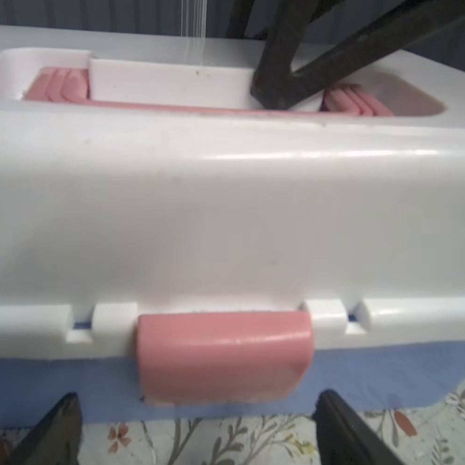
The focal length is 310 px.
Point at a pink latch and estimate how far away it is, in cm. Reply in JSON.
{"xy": [209, 359], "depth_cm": 8.4}
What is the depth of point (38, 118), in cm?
7.2
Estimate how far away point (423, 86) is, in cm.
11.2
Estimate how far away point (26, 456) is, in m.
0.069
